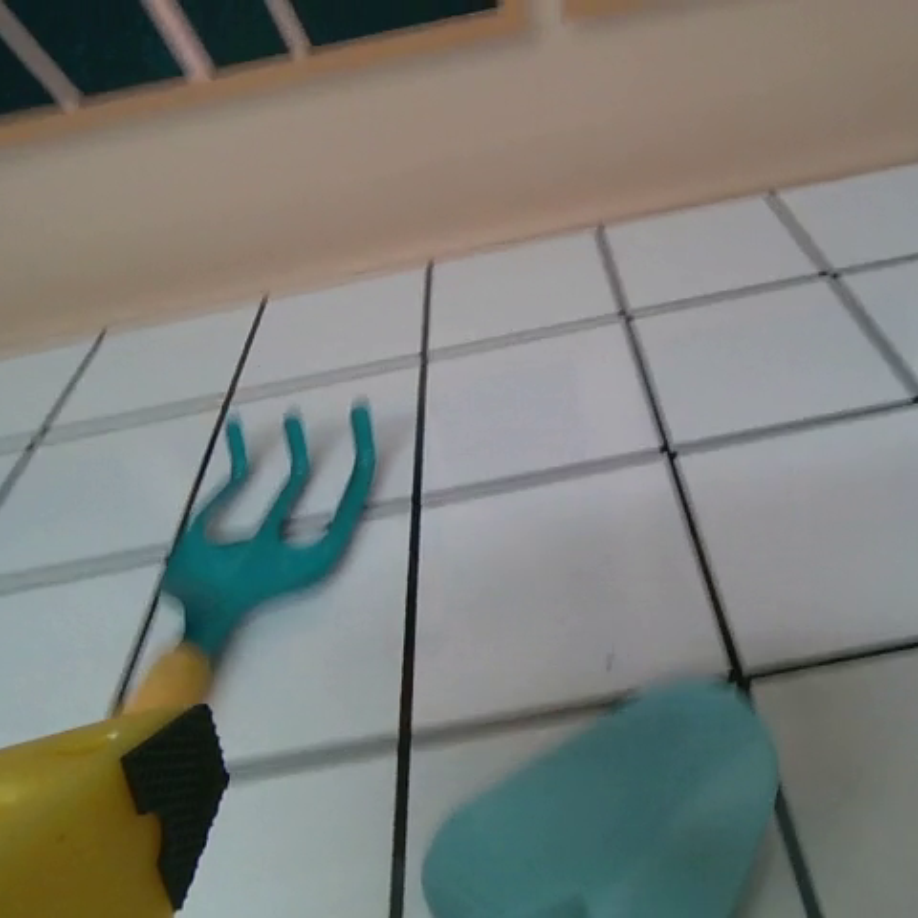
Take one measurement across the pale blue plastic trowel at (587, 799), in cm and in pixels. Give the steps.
True span ≈ 7.7 cm
Edge pixels: (475, 799), (773, 799)
Span in the image = 773 − 475 = 298 px
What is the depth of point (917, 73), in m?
0.438
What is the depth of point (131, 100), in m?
0.402
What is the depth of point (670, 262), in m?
0.395
